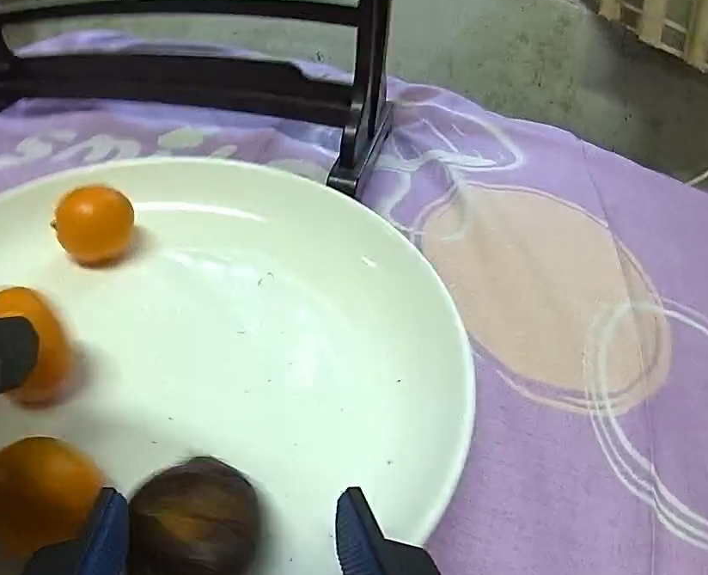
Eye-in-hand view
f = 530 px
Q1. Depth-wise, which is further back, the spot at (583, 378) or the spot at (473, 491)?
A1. the spot at (583, 378)

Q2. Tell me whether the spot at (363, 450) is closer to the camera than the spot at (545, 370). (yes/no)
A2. yes

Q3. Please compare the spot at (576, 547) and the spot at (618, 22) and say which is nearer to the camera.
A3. the spot at (576, 547)

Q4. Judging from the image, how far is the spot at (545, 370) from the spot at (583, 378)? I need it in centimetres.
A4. about 2.0 cm

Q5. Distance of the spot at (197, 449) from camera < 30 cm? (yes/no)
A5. yes

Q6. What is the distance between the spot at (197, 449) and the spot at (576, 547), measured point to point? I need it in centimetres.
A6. about 14.3 cm

